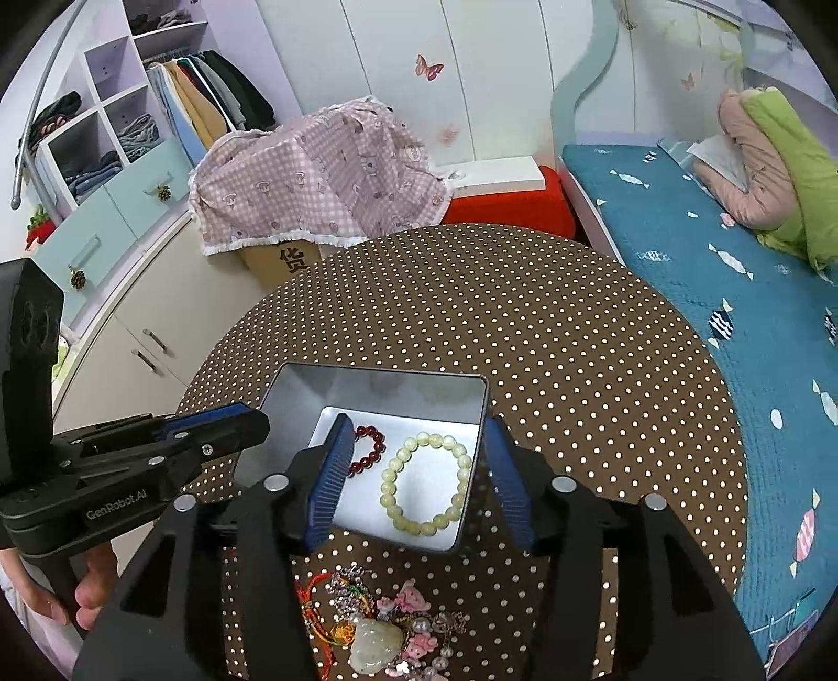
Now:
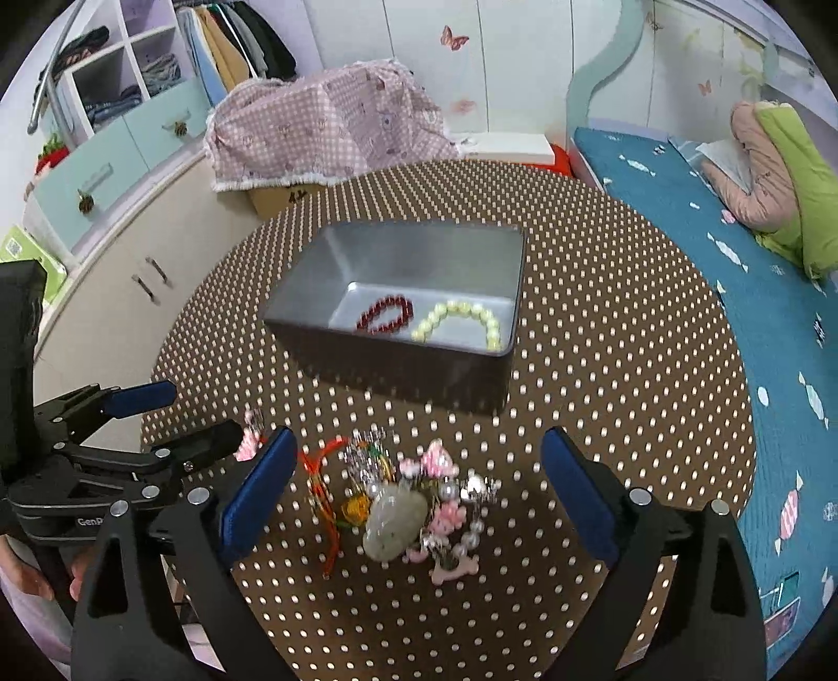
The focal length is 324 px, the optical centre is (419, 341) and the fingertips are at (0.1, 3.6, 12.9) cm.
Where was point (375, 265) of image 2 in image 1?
[345, 394]
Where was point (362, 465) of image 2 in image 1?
[344, 599]
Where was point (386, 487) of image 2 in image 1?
[366, 621]
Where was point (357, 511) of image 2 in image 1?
[344, 637]
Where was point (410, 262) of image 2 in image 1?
[378, 395]
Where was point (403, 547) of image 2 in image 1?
[382, 666]
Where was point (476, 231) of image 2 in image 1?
[440, 377]
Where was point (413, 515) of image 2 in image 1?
[390, 645]
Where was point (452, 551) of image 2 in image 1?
[424, 672]
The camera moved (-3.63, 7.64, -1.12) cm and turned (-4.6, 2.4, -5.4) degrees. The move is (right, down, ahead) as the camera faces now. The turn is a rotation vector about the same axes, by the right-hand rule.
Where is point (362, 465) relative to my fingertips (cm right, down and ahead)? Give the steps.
In image 1: (344, 599)
Lens distortion: too large to triangulate
Depth by eye ~ 18.1 cm
Right of the camera ~ -3.4 cm
Down from the camera ~ 7.4 cm
Offset = (right, down, depth) - fingertips = (-3.4, 7.4, 18.1) - (0.1, 3.6, 12.9) = (-3.5, 3.8, 5.2) cm
Would closing now pinch that exact spot? no
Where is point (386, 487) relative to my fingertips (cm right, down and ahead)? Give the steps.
In image 1: (366, 621)
Lens distortion: too large to triangulate
Depth by eye ~ 16.1 cm
Right of the camera ~ -1.8 cm
Down from the camera ~ 7.9 cm
Offset = (right, down, depth) - fingertips = (-1.8, 7.9, 16.1) - (0.1, 3.6, 12.9) = (-1.9, 4.3, 3.2) cm
Would closing now pinch that exact spot? no
